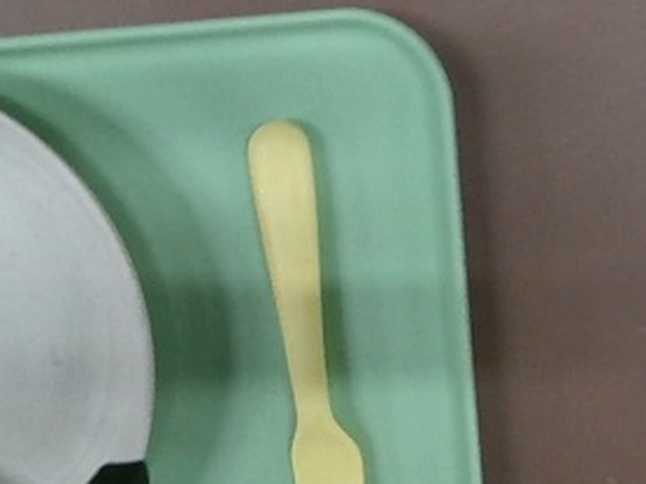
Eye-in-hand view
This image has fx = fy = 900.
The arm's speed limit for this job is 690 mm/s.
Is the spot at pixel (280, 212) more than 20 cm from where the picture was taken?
Yes
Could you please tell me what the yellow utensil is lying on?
On the green tray
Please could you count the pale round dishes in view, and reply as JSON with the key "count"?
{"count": 1}
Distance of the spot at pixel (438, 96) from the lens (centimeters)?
About 28.6 cm
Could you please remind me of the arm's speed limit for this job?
690 mm/s
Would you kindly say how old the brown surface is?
I'm sorry, but I can't tell the age of the brown surface from a photo.
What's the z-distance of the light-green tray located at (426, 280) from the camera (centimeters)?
About 30.5 cm
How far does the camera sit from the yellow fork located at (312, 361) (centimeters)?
About 31.8 cm
